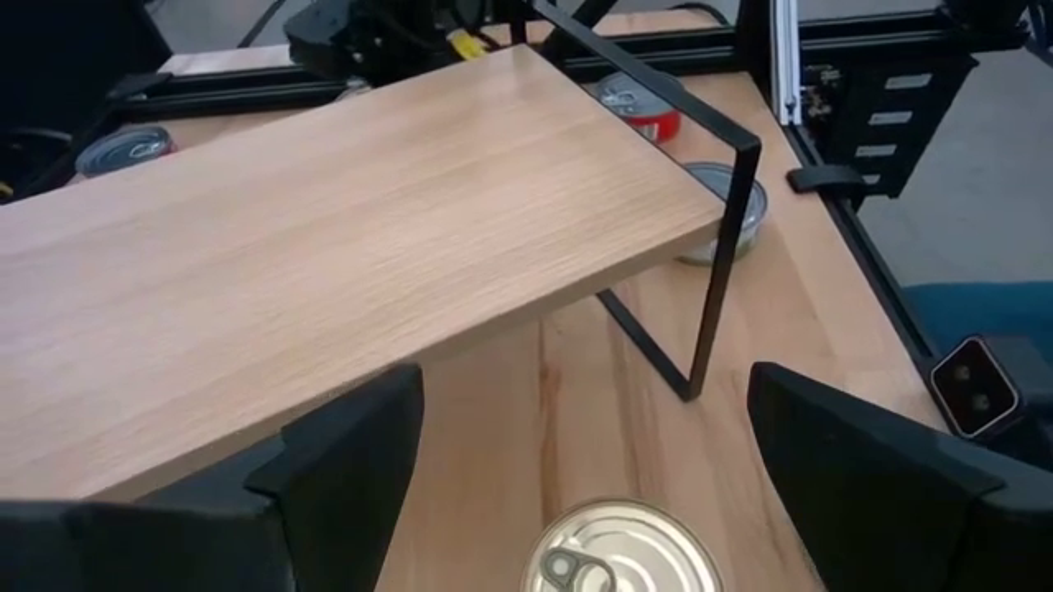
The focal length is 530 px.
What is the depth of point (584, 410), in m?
0.33
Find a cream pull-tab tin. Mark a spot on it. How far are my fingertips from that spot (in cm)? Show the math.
Where the fingertips would meet: at (580, 395), depth ~ 11.0 cm
Cream pull-tab tin: at (626, 551), depth ~ 23.3 cm
Ahead = object depth - fingertip depth = 23.3 - 11.0 = 12.3 cm
Right of the fingertips ~ 3.2 cm
Down from the fingertips ~ 9.0 cm
Straight-line distance = sqrt(ahead**2 + right**2 + down**2) = sqrt(12.3**2 + 3.2**2 + 9.0**2) = 15.6 cm
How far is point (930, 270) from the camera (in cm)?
135.4
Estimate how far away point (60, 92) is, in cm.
147.1
